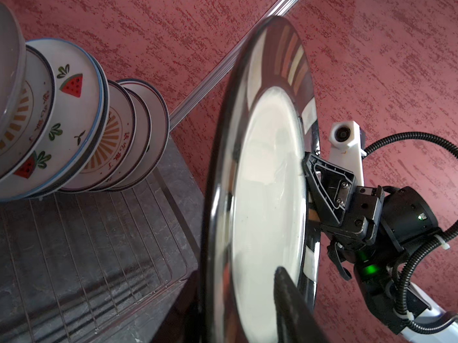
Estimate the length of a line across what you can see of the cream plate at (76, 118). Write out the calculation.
True size ≈ 18.7 cm
Edge pixels: (26, 196), (76, 45)
Size in the image = √((76 - 26)² + (196 - 45)²) = 159 px
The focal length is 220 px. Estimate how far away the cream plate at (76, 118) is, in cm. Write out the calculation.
Depth = focal length · true size / size in the image = 220 · 18.7 / 159 = 25.9 cm
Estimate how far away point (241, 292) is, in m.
0.104
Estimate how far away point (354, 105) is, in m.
0.659
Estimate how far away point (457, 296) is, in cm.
53.6
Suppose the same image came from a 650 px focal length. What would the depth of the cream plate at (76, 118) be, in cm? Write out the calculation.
Depth = focal length · true size / size in the image = 650 · 18.7 / 159 = 76.4 cm
